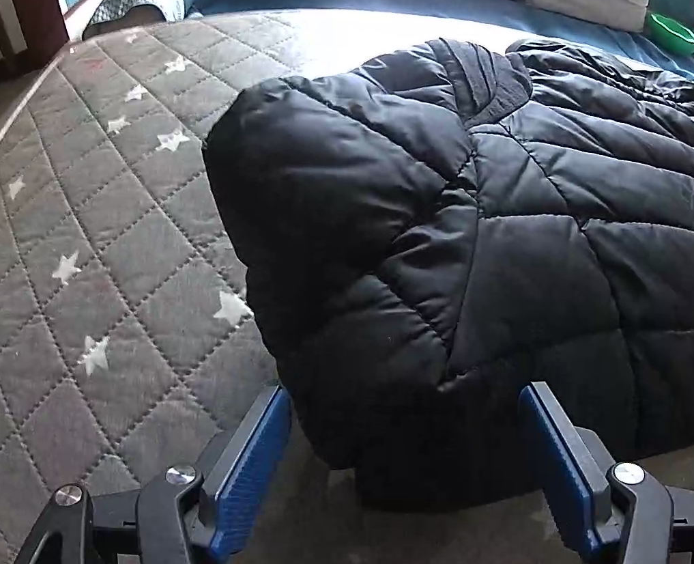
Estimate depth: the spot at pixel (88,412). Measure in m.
0.197 m
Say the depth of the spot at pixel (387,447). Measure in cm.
14.3 cm
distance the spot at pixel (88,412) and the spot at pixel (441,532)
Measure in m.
0.200 m
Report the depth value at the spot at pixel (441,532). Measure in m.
0.173 m
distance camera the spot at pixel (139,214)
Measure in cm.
26.7 cm
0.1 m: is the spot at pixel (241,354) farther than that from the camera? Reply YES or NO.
YES
